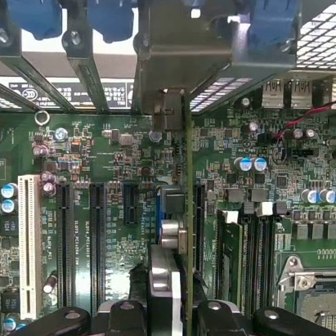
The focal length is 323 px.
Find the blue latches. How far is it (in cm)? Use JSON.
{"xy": [106, 3], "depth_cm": 8.0}
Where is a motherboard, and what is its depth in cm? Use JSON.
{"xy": [132, 155], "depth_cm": 20.2}
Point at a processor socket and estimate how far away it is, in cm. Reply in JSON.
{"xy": [327, 295], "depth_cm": 21.4}
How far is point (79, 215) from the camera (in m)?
0.202
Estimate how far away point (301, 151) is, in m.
0.198
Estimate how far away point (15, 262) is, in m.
0.201
